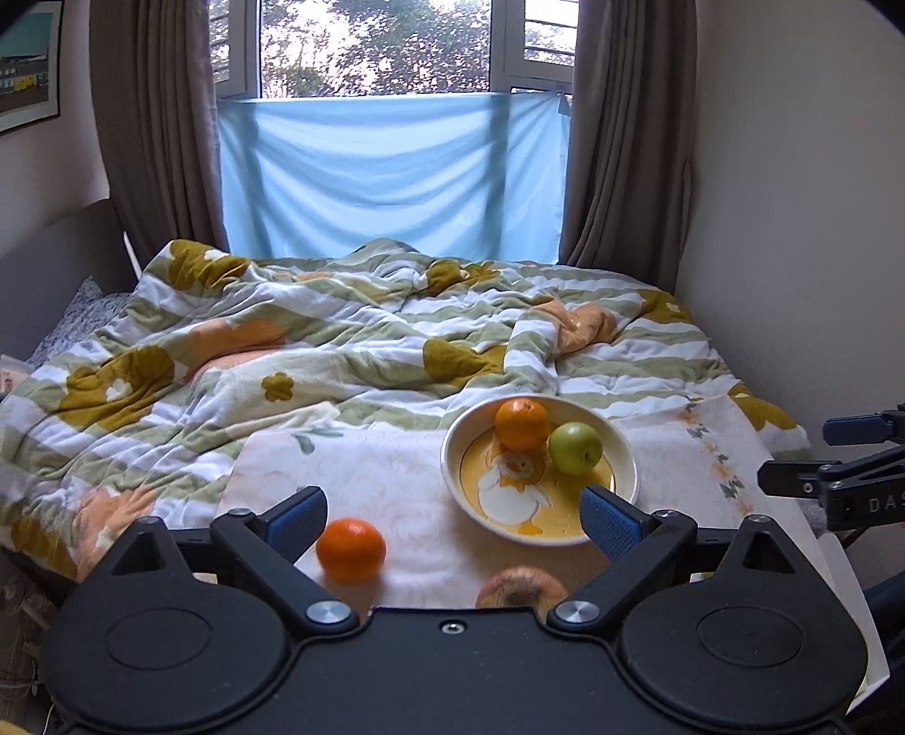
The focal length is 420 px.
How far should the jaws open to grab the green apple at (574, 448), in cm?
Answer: 5.6 centimetres
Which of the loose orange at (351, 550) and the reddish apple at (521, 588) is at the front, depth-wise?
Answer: The reddish apple
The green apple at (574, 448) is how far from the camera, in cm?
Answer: 39.2 centimetres
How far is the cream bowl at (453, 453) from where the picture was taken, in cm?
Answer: 41.5 centimetres
